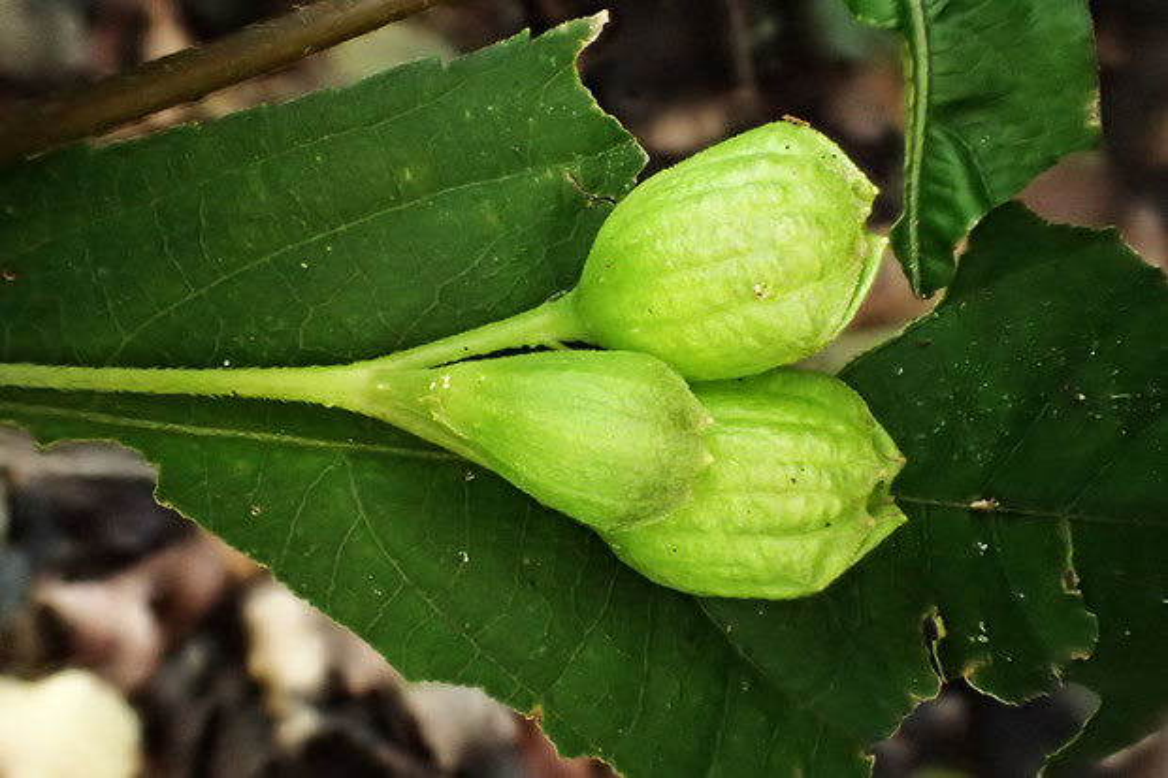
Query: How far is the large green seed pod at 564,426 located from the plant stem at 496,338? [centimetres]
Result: 1.2 centimeters.
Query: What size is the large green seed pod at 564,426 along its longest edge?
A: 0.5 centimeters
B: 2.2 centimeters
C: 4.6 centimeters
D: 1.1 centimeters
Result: B
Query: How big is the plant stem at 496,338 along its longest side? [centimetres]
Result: 1.4 centimeters.
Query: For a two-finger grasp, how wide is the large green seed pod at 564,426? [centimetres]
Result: 0.9 centimeters.
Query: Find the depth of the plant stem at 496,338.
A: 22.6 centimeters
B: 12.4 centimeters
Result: B
